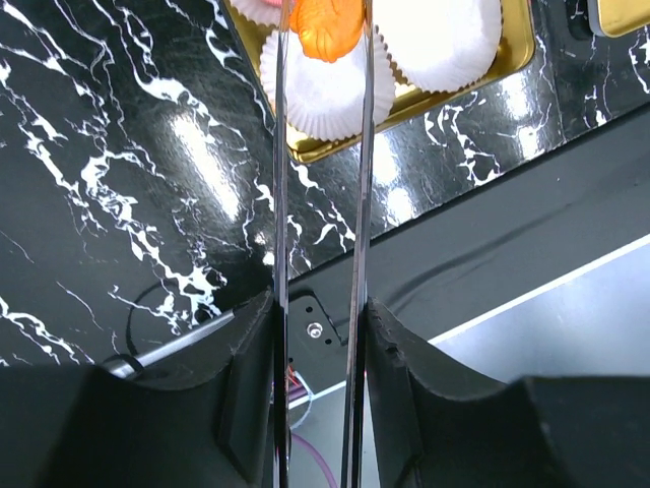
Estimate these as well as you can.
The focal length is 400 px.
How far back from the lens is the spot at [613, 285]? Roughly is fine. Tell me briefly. 399 mm, roughly.
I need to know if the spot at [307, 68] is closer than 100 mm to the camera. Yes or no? No
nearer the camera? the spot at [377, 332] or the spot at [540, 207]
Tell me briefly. I'd say the spot at [377, 332].
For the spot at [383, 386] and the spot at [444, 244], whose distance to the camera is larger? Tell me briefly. That would be the spot at [444, 244].
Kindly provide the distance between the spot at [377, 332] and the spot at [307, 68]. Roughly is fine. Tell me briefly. It's about 224 mm.
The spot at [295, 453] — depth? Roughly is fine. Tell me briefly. Its depth is about 430 mm.
